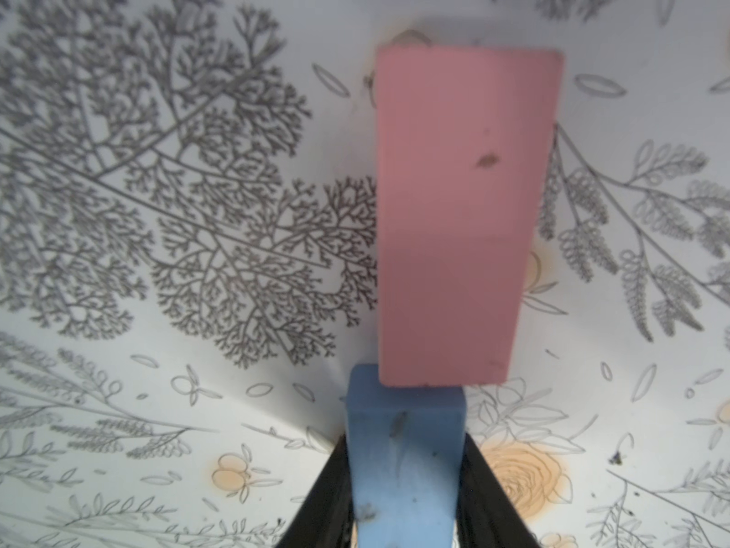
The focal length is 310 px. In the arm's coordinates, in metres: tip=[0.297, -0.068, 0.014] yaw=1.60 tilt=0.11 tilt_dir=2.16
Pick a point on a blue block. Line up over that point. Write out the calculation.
Blue block: at (404, 475)
Spot straight below the gripper: (400, 446)
Gap right in the image ≈ -0.001 m
Gap up in the image ≈ 0.008 m (as if seen from straight overhead; perspective puts the point's pixel below the landing spot)
Image right, in the arm's axes = (cos(yaw), sin(yaw)) = (cos(1.60), sin(1.60)) = (-0.029, 1.000)
Image up, in the arm's axes = (-sin(yaw), cos(yaw)) = (-1.000, -0.029)
Move = gap right × image right + gap up × image up = -0.001 × (-0.029, 1.000) + 0.008 × (-1.000, -0.029) = (-0.008, -0.001) m
Target = tip + move = (0.297, -0.068) + (-0.008, -0.001) = (0.289, -0.069) m
Length of the move = √((-0.008)² + (-0.001)²) = 0.008 m
Lined up before the move (within 0.02 m)? 0.008 < 0.02, so yes
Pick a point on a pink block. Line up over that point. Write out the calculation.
Pink block: at (460, 213)
Spot straight below the gripper: (400, 446)
Gap right in the image ≈ 0.009 m
Gap up in the image ≈ 0.071 m
Image right, in the arm's axes = (cos(yaw), sin(yaw)) = (cos(1.60), sin(1.60)) = (-0.029, 1.000)
Image up, in the arm's axes = (-sin(yaw), cos(yaw)) = (-1.000, -0.029)
Move = gap right × image right + gap up × image up = 0.009 × (-0.029, 1.000) + 0.071 × (-1.000, -0.029) = (-0.071, 0.007) m
Target = tip + move = (0.297, -0.068) + (-0.071, 0.007) = (0.226, -0.061) m
Length of the move = √((-0.071)² + 0.007²) = 0.071 m
Lined up before the move (within 0.02 m)? 0.071 ≥ 0.02, so no
